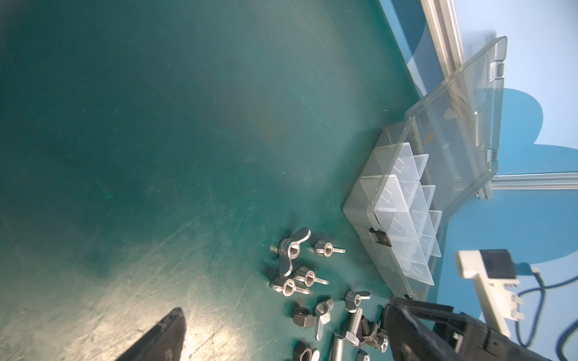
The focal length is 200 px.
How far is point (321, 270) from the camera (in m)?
0.269
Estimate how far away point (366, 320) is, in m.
0.350
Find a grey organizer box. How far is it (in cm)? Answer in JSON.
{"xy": [450, 127], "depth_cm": 39.8}
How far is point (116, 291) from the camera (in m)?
0.133
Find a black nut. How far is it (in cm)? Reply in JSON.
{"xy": [302, 313], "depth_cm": 23.3}
